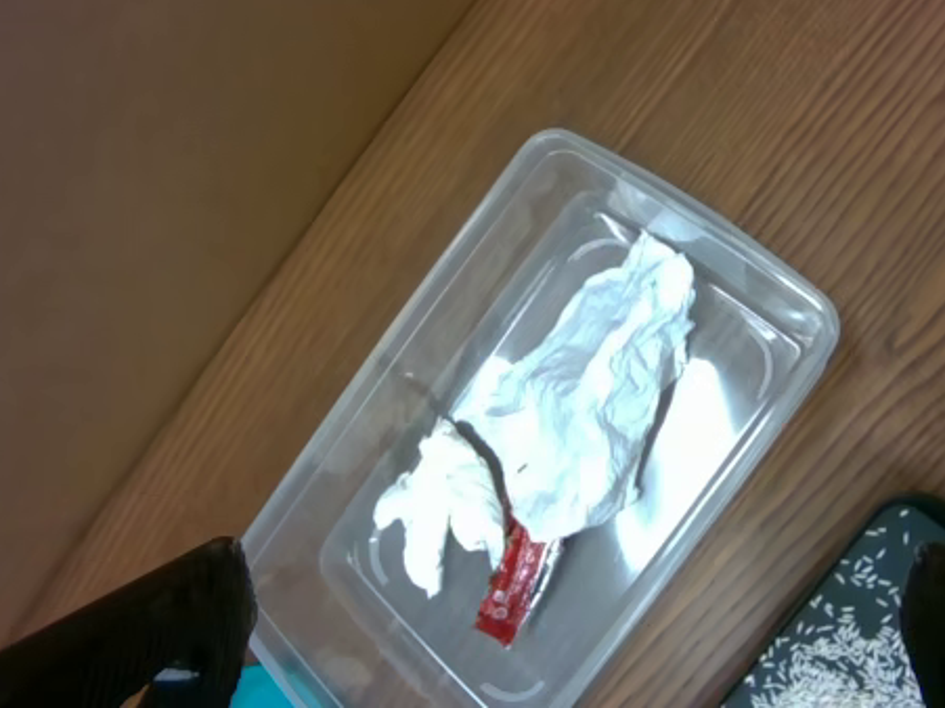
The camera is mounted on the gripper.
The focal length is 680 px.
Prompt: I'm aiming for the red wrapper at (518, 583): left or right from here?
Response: left

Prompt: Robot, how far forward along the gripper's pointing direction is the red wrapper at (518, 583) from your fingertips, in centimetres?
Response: 22.0 centimetres

